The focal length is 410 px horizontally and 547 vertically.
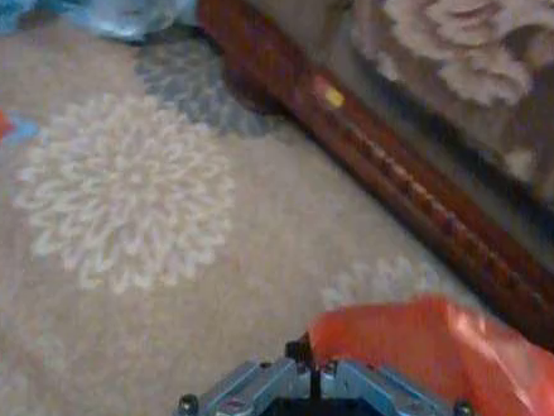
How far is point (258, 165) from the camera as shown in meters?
0.788

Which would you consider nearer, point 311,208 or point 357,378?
point 357,378

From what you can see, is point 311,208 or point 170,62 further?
point 170,62

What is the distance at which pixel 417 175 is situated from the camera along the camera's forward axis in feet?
2.222

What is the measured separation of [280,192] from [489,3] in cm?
41.5

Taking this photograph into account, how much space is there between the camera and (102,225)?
0.618 meters

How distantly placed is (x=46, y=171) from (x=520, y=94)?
66.0cm

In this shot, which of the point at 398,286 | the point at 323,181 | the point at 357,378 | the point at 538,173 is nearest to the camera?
the point at 357,378

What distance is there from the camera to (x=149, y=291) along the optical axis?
1.922 feet

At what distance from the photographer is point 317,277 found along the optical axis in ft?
2.267

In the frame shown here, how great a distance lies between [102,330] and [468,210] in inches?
22.05

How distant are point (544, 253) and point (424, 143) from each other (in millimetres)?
221

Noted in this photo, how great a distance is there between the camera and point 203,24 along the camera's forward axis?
80.9 centimetres

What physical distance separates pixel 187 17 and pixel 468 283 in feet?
2.258

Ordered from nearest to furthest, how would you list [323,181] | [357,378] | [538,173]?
[357,378], [538,173], [323,181]

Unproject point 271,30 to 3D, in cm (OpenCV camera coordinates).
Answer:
(-0.8, -23.5, 73.4)

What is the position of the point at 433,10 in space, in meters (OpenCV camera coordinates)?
(0.192, -0.181, 0.497)

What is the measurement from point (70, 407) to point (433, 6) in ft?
1.841

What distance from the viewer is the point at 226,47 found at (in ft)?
2.614

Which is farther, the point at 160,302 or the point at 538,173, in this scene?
the point at 160,302

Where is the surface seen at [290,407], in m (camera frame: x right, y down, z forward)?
(0.005, 0.052, 0.141)

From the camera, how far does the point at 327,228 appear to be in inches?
29.93

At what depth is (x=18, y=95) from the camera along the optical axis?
0.693 m
